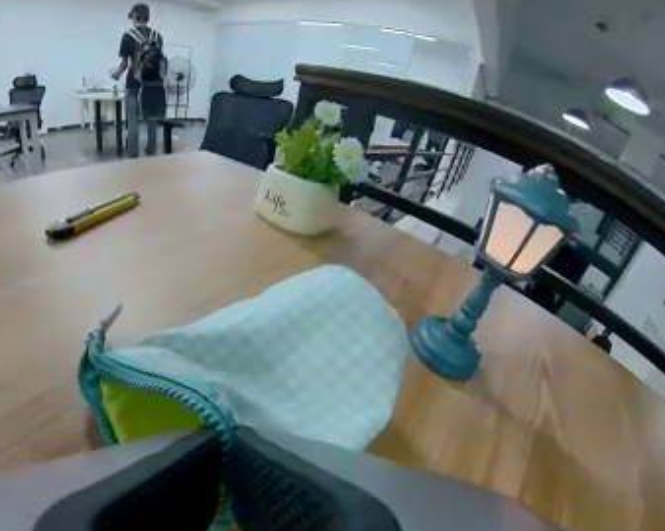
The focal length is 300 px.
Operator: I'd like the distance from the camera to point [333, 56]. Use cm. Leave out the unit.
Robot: 468.7
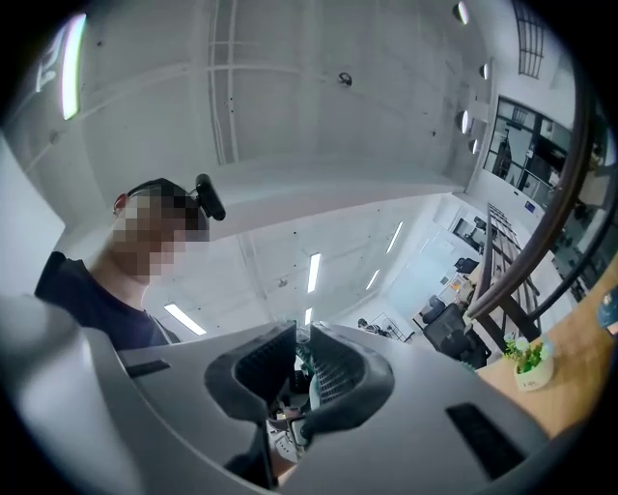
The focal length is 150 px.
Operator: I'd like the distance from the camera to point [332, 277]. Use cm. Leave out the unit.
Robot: 513.8
